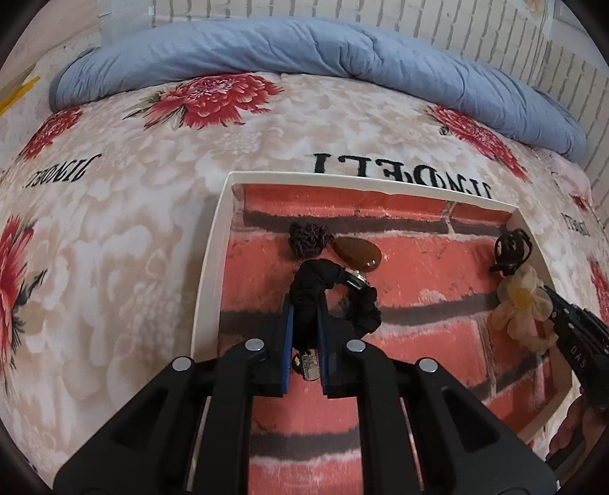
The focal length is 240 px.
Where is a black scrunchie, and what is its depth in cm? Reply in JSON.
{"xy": [307, 239], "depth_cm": 16.4}
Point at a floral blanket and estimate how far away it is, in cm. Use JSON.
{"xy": [109, 198], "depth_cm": 18.5}
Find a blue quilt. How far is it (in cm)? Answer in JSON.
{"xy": [322, 47], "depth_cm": 38.3}
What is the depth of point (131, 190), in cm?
19.2
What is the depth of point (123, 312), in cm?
12.6
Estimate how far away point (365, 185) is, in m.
0.186
